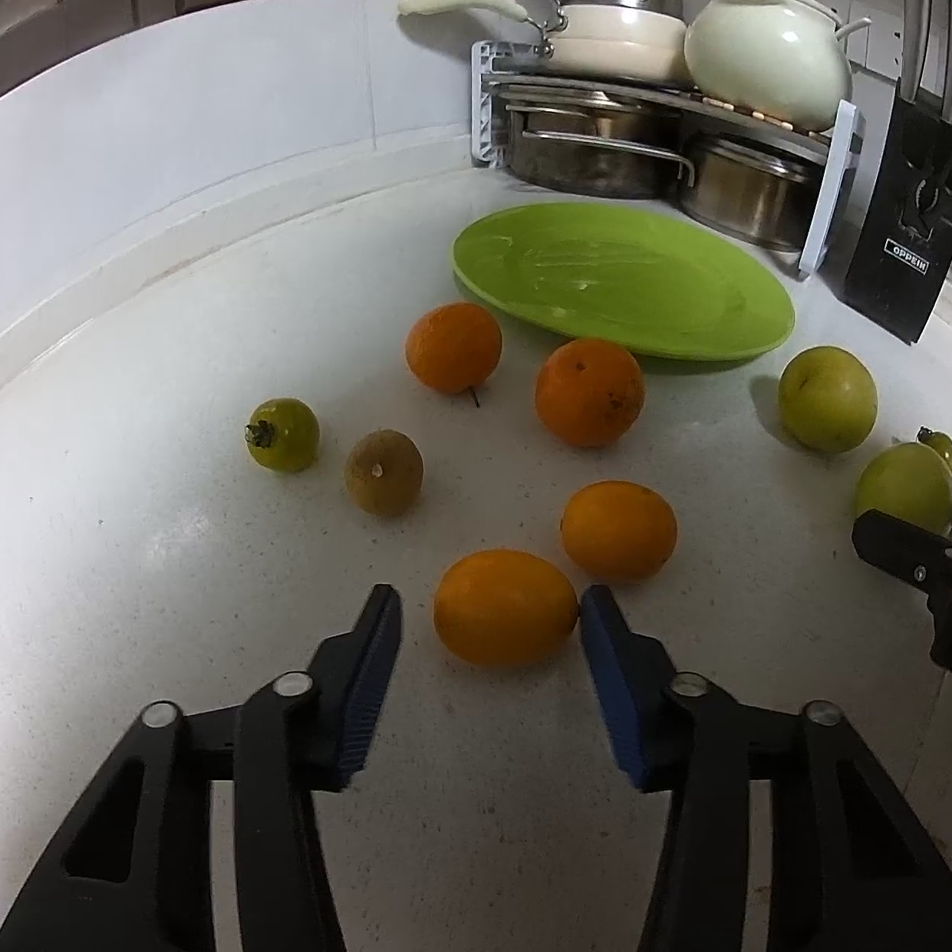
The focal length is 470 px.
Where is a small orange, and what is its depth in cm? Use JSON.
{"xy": [591, 385], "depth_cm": 16.0}
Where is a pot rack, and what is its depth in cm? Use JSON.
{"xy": [838, 160], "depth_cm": 21.5}
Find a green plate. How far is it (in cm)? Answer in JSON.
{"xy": [647, 281], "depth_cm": 27.3}
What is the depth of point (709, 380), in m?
0.214
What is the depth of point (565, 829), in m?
0.097
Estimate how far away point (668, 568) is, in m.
0.149
